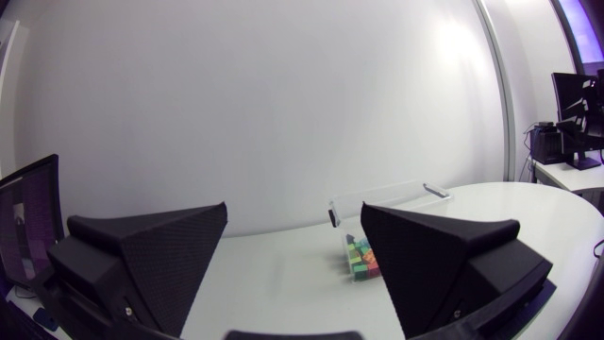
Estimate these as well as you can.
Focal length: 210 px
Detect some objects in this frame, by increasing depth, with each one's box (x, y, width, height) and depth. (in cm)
1. colorful block: [367, 262, 13, 16]; 41.6 cm
2. colorful block: [353, 264, 16, 16]; 41.9 cm
3. clear plastic box: [329, 180, 123, 101]; 55.7 cm

